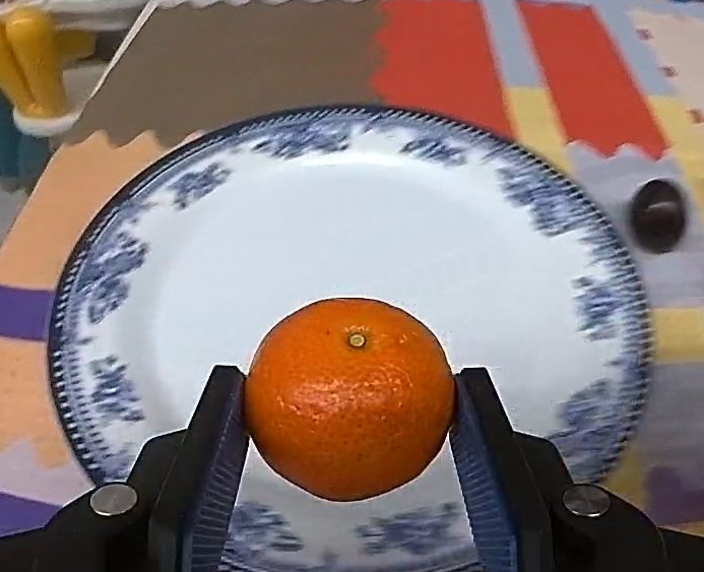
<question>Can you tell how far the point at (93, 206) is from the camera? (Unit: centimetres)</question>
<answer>The distance from the camera to the point at (93, 206) is 27.3 centimetres.</answer>
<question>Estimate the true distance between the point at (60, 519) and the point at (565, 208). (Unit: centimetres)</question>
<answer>As the crow flies, the point at (60, 519) to the point at (565, 208) is 22.8 centimetres.</answer>
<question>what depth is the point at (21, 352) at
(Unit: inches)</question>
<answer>The point at (21, 352) lies at roughly 8.7 inches from the camera.</answer>
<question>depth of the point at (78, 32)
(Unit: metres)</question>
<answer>From the lens, the point at (78, 32) is about 1.151 metres away.</answer>
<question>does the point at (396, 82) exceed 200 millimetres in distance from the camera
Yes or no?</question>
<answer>Yes.</answer>
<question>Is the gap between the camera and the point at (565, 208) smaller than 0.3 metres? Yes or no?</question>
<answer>Yes.</answer>
